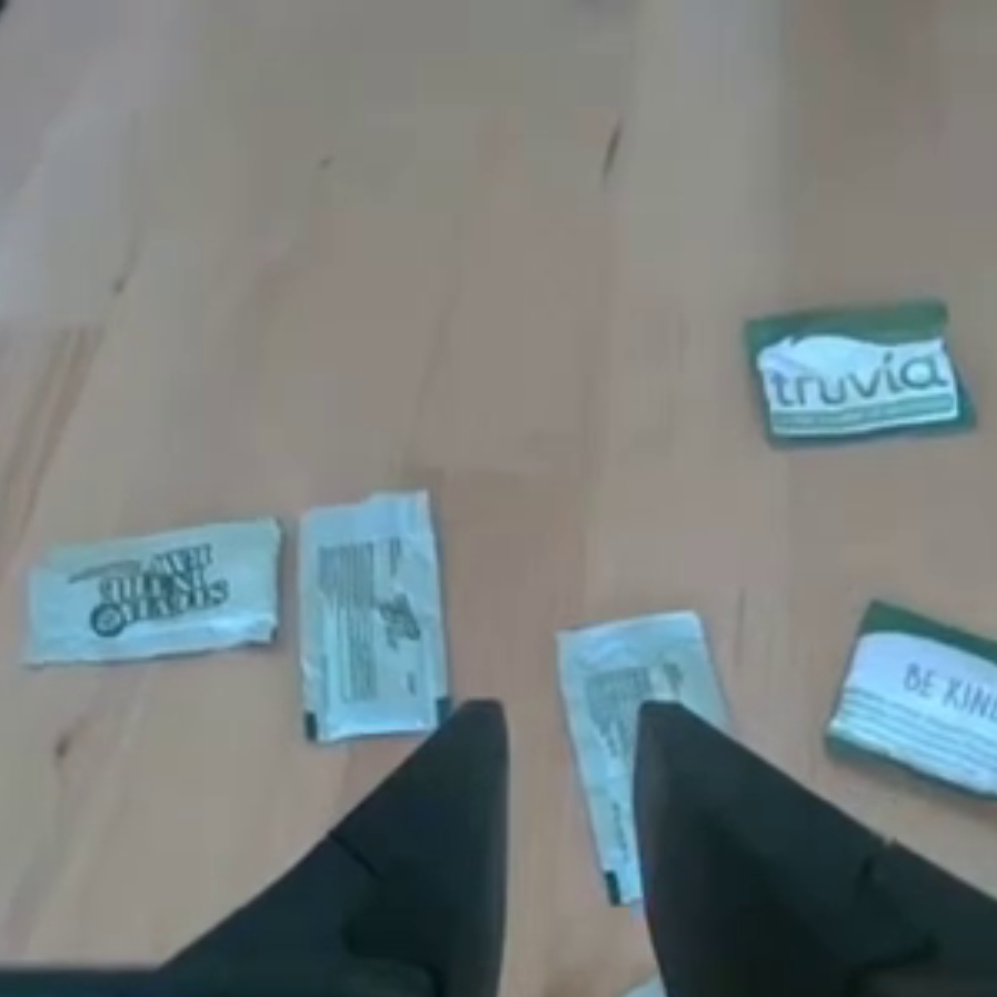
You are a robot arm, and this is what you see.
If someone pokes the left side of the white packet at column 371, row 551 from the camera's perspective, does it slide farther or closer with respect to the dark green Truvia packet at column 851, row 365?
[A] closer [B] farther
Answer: [A]
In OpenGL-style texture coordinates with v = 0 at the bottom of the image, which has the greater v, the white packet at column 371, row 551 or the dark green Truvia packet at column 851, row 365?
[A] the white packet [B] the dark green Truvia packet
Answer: [B]
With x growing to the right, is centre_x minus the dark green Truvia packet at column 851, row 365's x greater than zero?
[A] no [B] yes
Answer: [A]
